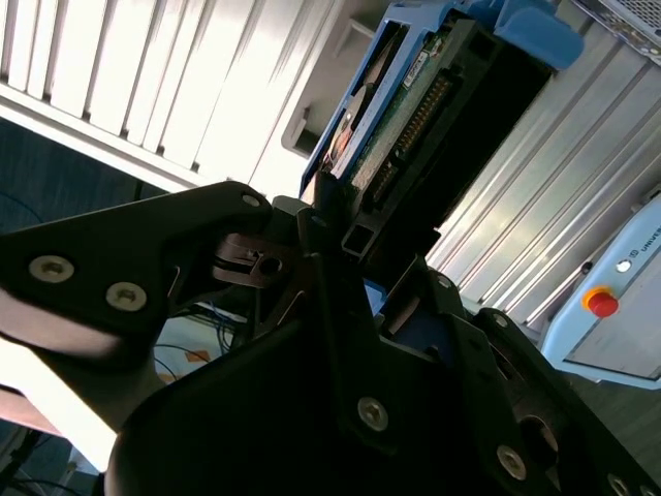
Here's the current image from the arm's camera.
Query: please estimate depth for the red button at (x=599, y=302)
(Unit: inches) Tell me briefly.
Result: The red button at (x=599, y=302) sits about 18.7in away.
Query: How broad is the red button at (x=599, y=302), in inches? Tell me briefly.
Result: It's about 1.3in across.
